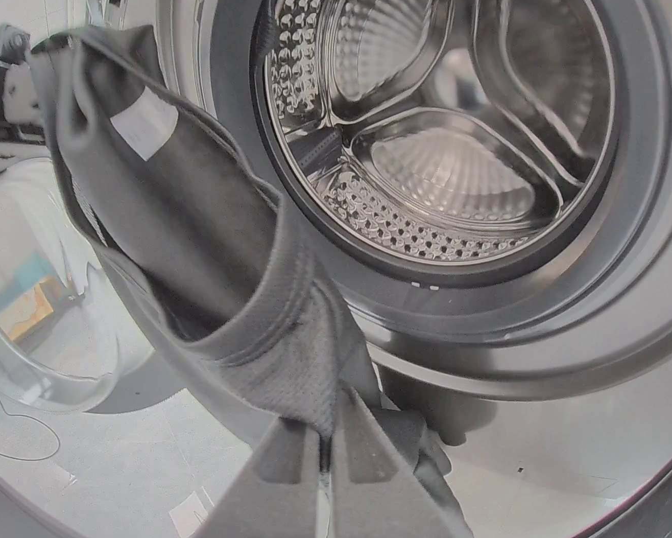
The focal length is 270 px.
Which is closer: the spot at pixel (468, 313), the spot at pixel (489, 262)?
The spot at pixel (468, 313) is closer.
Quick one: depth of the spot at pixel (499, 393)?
The depth is 19.4 cm.
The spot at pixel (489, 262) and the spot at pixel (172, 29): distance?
Straight line: 36.2 cm.
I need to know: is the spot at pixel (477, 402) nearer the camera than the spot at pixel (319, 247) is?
Yes
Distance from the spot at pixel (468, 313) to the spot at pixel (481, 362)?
Straight line: 4.7 cm.
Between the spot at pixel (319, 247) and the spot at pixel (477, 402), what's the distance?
The distance is about 22.2 cm.
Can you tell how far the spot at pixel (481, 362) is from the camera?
The camera is 19.1 cm from the spot at pixel (481, 362).
